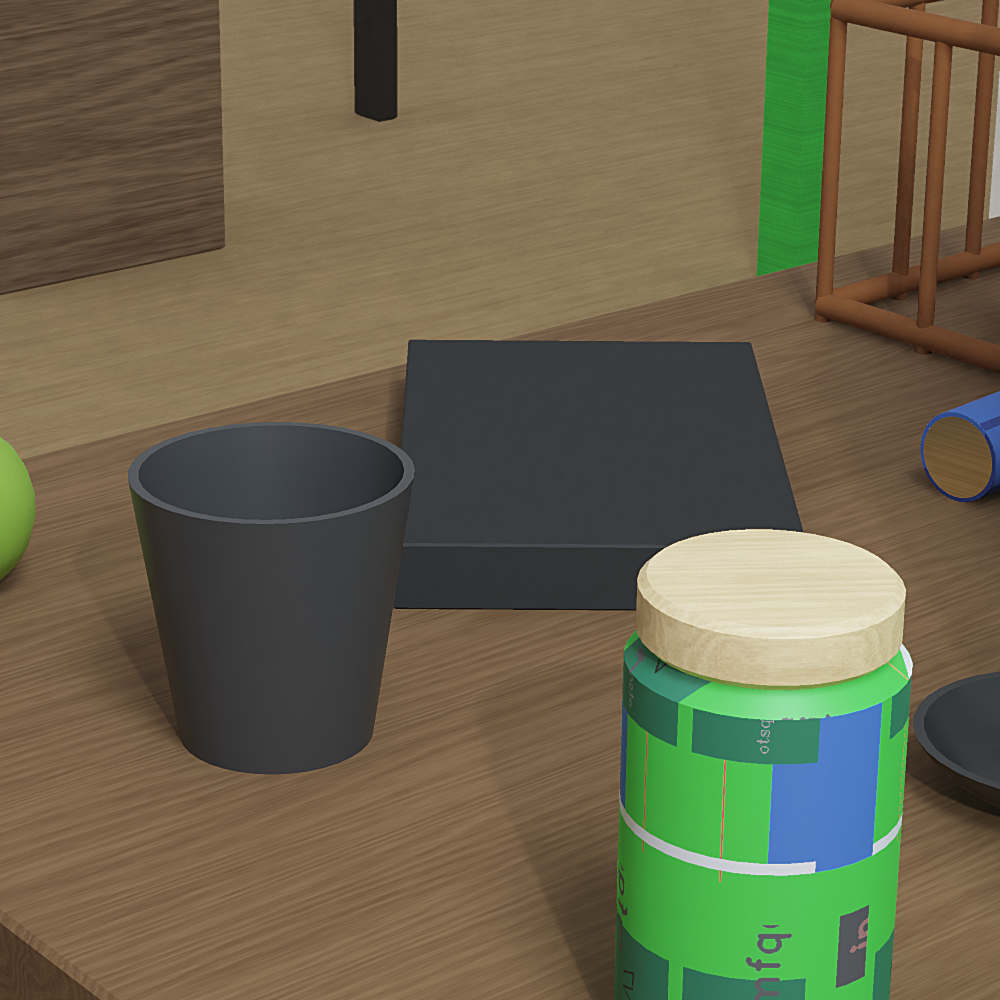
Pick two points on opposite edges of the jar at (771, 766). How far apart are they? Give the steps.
True span ≈ 6.4 cm
Endpoints: (621, 762), (904, 770)
Span in the image = √((904 - 621)² + (770 - 762)²) = 283 px
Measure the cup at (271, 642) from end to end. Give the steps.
True span ≈ 10.6 cm
Endpoints: (271, 422), (271, 773)
Span in the image = 773 - 422 = 351 px
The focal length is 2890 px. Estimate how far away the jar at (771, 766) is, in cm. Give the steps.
Depth = focal length × true span / span in the image = 2890 × 6.4 / 283 = 65.4 cm
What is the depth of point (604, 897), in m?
0.758
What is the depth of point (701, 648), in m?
0.628
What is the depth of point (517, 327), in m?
3.292
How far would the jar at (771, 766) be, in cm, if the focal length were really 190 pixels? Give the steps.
Depth = focal length × true span / span in the image = 190 × 6.4 / 283 = 4.3 cm
